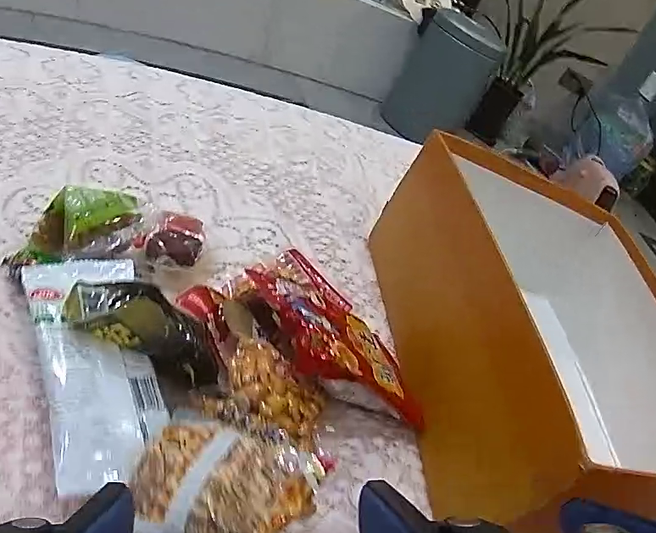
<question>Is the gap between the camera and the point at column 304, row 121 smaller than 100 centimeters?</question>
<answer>yes</answer>
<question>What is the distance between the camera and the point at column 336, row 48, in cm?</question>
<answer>~186 centimeters</answer>
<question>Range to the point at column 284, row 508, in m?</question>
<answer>~0.25 meters</answer>
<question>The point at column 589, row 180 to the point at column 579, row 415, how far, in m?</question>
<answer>~1.59 meters</answer>
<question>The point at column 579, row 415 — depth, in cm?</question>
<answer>~50 centimeters</answer>
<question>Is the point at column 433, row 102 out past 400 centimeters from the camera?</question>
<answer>no</answer>
